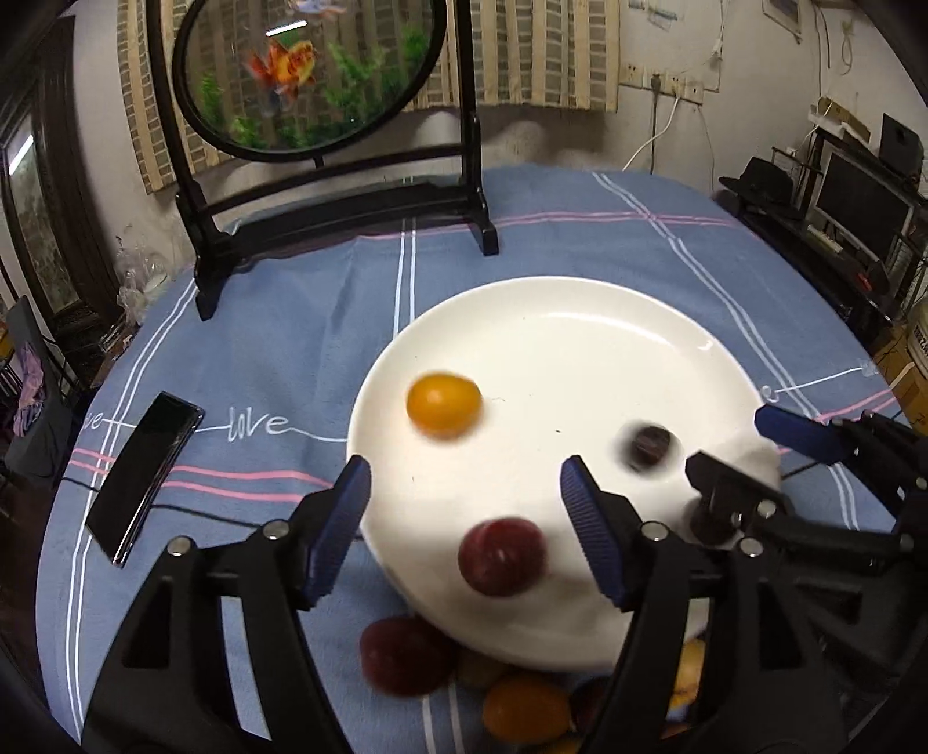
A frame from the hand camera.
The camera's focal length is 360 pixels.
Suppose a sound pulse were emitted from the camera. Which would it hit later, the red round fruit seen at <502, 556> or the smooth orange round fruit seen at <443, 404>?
the smooth orange round fruit
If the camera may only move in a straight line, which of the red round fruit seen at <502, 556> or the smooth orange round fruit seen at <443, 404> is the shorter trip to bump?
the red round fruit
